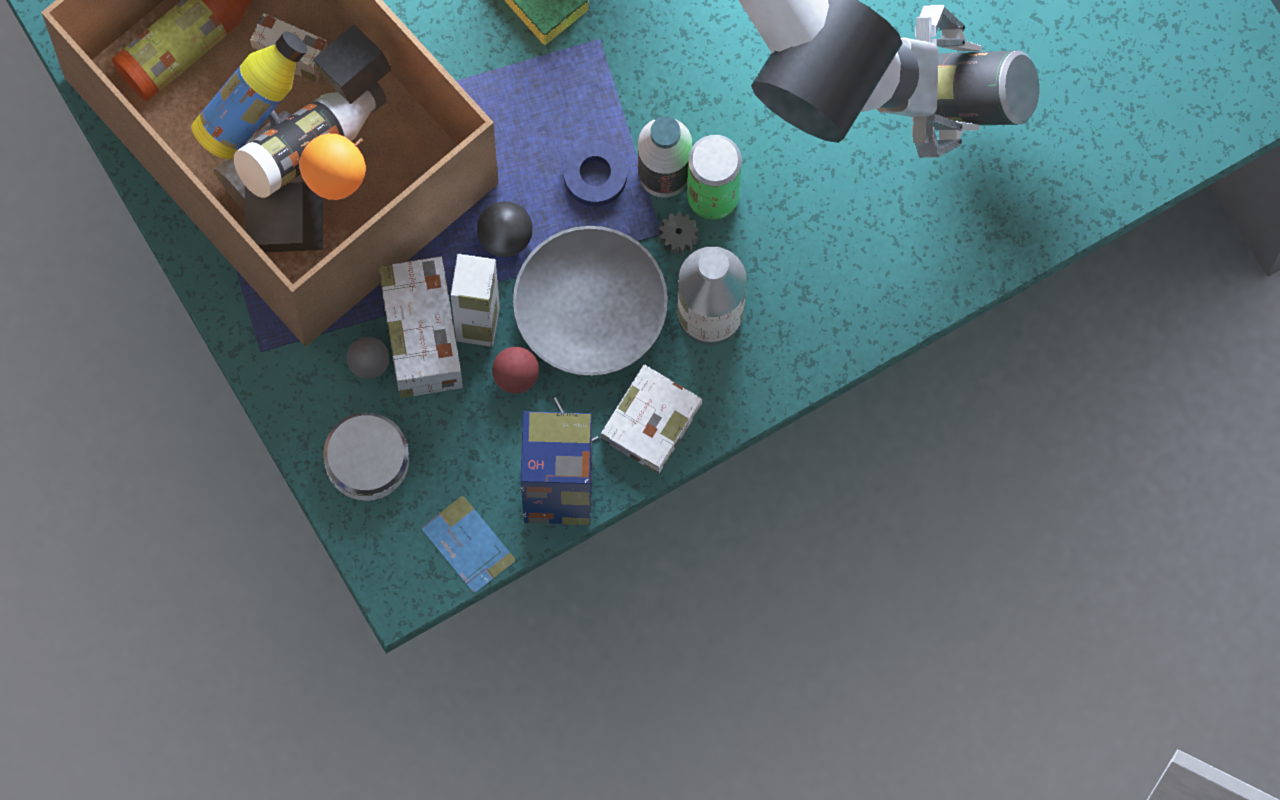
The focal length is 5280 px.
The camera is separated from the box seen at (420,327) by 17.3 feet.
The range from the camera to the ball seen at (504,229) is 17.5 feet.
The z-distance from the camera to the bottle seen at (294,133) is 17.2 feet.
Pixel (295,6) has a depth from the camera of 17.8 feet.
By my estimate, pixel (880,758) is 19.4 feet from the camera.
The camera sees pixel (423,152) at a depth of 17.7 feet.
